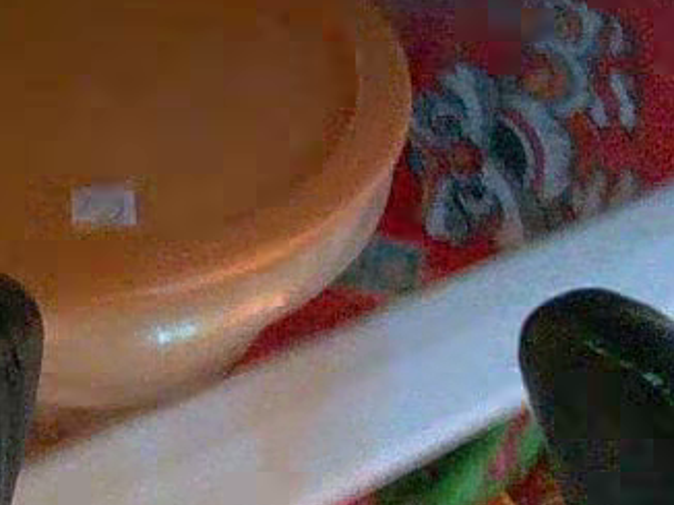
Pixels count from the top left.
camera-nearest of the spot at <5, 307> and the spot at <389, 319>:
The spot at <5, 307>.
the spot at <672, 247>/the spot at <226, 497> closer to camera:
The spot at <226, 497>.
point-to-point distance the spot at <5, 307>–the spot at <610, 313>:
6.5 cm.
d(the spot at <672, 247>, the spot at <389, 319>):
8.5 cm.
